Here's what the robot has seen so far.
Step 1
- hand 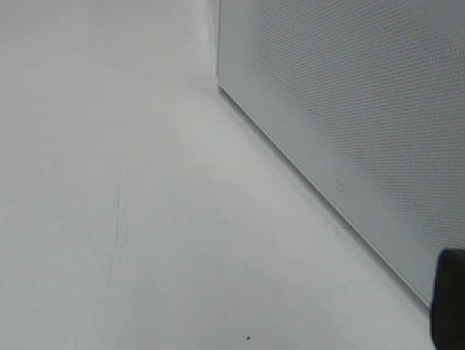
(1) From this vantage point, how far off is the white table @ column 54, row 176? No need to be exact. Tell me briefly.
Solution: Somewhere near 472 millimetres.
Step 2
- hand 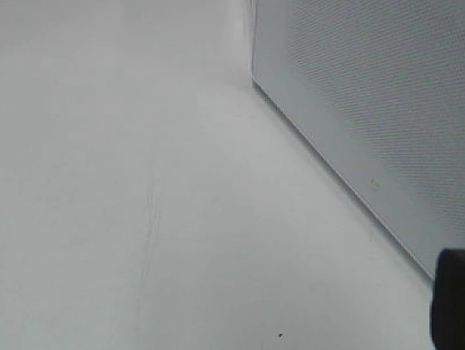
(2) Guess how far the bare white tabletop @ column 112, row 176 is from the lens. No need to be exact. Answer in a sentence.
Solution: I'd estimate 472 millimetres.
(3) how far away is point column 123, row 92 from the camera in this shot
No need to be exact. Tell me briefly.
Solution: Around 539 millimetres.
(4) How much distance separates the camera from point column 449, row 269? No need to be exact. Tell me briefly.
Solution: Around 115 millimetres.
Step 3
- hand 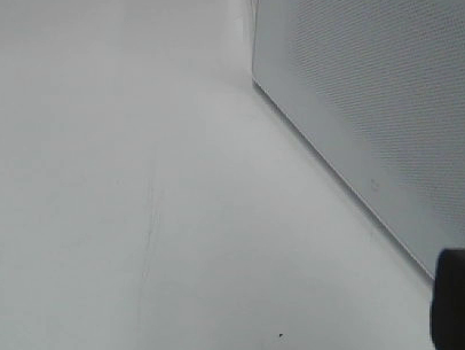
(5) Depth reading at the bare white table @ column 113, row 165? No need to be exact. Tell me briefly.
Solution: Somewhere near 479 millimetres.
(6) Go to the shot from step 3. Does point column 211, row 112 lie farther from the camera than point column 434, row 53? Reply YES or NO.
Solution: YES
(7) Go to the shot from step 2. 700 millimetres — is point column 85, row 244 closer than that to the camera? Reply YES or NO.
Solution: YES
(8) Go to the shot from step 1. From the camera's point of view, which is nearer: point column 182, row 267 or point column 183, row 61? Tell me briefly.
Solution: Point column 182, row 267, I think.
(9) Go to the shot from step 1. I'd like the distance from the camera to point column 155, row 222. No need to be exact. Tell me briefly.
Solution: About 444 millimetres.
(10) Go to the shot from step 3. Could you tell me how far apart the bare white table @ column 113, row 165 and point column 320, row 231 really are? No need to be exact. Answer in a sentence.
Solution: I'd say 181 millimetres.
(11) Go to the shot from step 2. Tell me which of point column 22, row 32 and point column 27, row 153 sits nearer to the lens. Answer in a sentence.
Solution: Point column 27, row 153 is closest.
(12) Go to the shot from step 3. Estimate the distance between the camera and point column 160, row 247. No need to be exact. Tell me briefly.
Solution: 428 millimetres or so.
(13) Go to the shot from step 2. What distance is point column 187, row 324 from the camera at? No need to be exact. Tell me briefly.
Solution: Close to 389 millimetres.
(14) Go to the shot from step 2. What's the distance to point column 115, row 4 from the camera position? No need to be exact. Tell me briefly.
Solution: Estimated at 632 millimetres.
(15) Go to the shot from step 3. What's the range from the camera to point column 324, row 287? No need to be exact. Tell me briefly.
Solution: Around 410 millimetres.
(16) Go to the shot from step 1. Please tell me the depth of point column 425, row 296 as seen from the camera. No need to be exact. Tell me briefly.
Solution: Approximately 400 millimetres.
